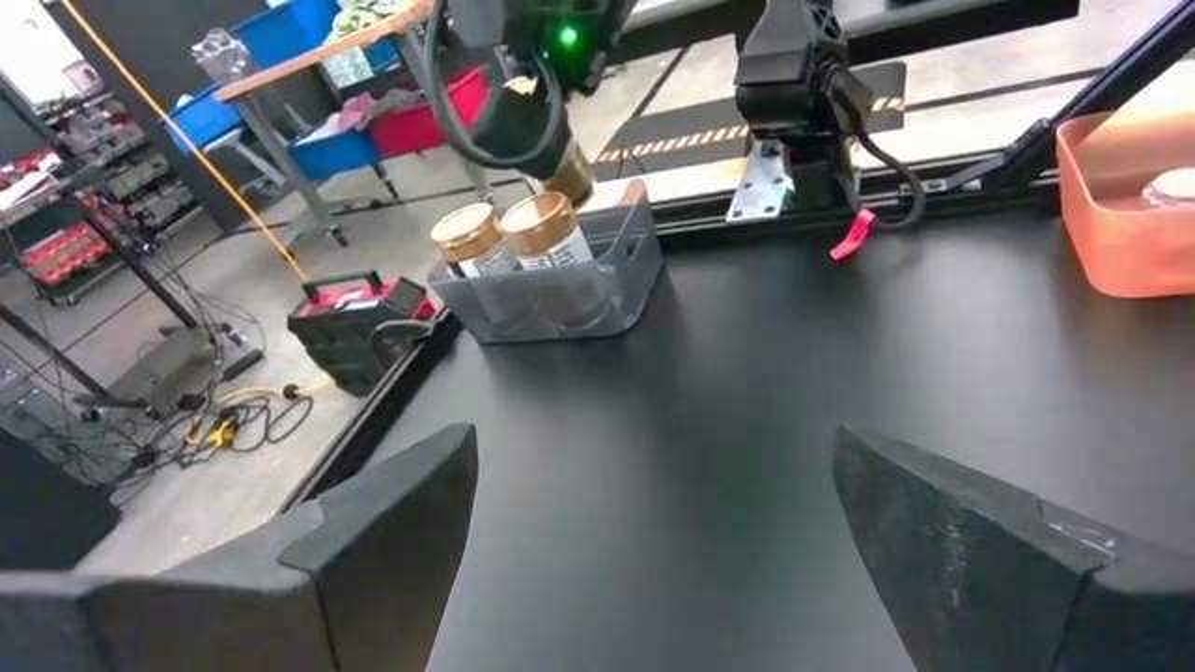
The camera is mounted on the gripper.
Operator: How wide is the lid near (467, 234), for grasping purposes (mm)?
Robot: About 55 millimeters, judging by the image.
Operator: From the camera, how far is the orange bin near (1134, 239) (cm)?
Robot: Close to 33.9 centimeters.
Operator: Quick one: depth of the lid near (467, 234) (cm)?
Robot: Its depth is about 51.8 centimeters.
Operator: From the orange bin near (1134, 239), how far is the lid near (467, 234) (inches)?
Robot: Roughly 17.9 inches.
